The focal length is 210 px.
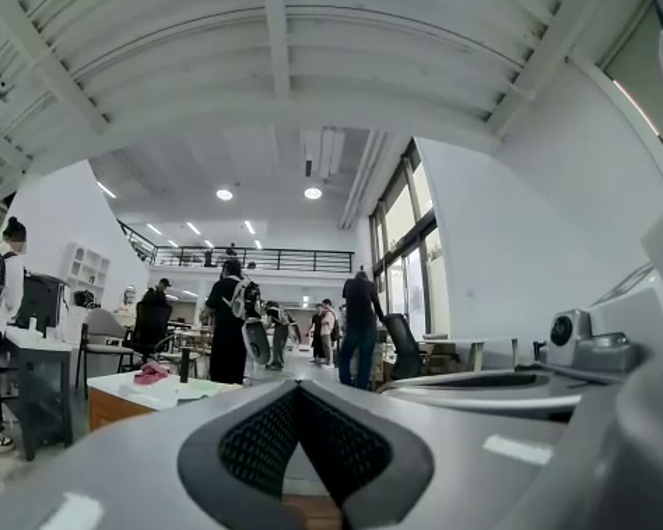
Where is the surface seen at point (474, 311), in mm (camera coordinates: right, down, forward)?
(1524, 463, 2041)

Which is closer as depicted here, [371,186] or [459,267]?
[459,267]

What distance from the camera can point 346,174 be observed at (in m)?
6.110

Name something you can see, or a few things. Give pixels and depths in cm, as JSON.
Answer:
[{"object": "pink towel", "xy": [150, 374], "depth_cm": 74.6}]

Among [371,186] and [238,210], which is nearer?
[371,186]

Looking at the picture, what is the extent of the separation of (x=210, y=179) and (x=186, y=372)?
285.56 inches

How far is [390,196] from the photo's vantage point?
530.9 cm

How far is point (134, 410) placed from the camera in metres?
0.452

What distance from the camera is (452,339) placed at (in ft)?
7.510

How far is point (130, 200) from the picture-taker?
615.0 centimetres

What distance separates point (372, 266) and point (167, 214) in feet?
24.796

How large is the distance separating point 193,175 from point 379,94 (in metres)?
6.899

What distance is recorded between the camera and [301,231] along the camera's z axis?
23.809ft

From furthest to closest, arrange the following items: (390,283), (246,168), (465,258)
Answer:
(246,168) > (390,283) > (465,258)

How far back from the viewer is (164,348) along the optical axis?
6.526 feet

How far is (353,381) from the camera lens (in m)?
2.340

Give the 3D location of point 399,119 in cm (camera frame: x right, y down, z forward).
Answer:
(56.6, -114.6, 149.8)

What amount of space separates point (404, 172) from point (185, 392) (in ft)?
16.182
